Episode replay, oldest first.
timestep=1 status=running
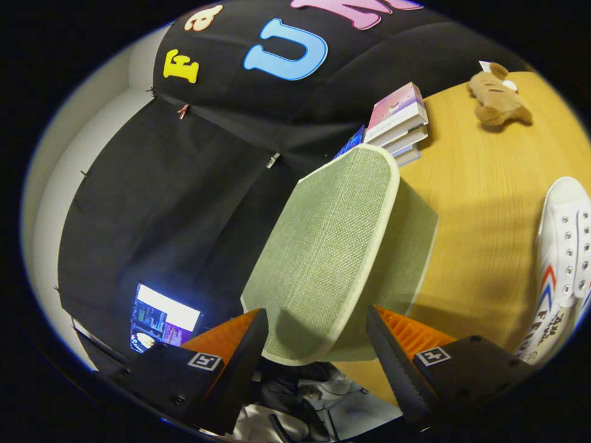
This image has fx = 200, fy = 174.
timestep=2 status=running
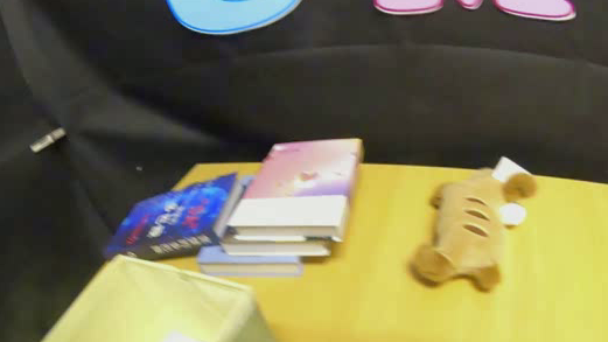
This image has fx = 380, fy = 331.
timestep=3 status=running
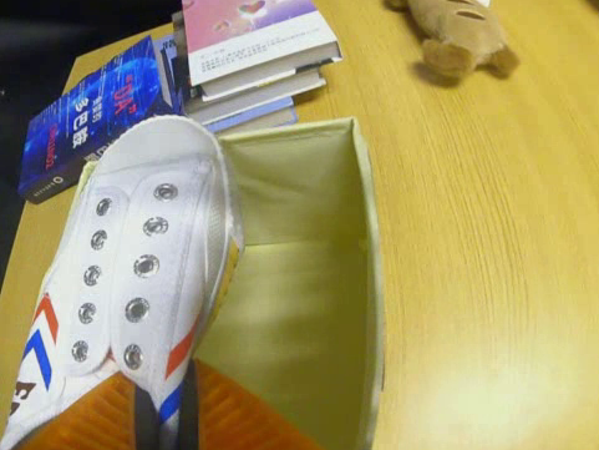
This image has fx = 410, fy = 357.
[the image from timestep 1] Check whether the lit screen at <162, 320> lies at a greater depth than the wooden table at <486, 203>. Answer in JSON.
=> {"answer": true}
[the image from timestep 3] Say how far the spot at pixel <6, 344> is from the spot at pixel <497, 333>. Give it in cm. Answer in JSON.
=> {"answer_cm": 53.9}
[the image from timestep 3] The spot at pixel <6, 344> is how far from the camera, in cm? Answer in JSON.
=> {"answer_cm": 39.6}
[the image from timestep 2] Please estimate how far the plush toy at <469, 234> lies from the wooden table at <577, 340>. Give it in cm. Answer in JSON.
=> {"answer_cm": 20.8}
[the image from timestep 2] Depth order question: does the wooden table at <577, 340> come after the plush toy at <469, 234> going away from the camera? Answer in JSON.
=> {"answer": false}
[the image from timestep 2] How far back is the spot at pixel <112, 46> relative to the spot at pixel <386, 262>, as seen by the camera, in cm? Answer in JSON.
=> {"answer_cm": 30.7}
